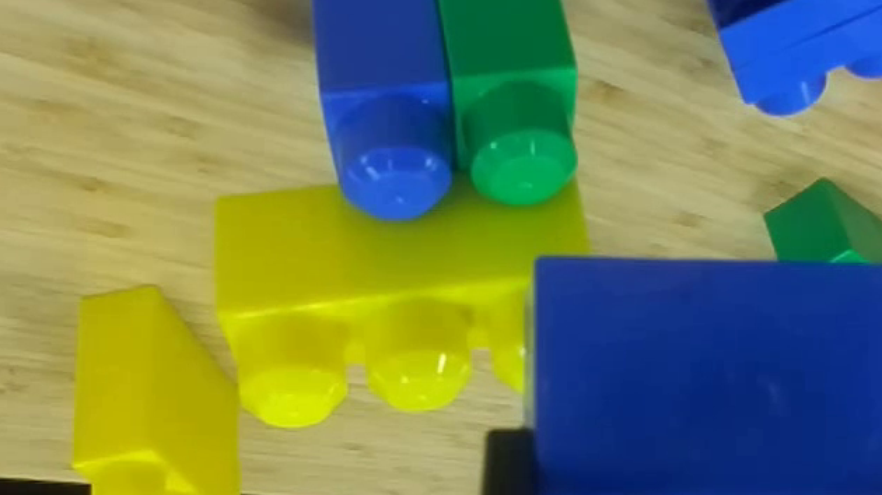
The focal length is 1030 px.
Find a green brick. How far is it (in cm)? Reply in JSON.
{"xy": [508, 51], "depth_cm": 24.9}
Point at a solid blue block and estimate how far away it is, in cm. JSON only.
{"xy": [732, 376], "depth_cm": 15.4}
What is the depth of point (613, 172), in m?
0.401
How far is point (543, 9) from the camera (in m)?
0.256
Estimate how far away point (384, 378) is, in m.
0.258
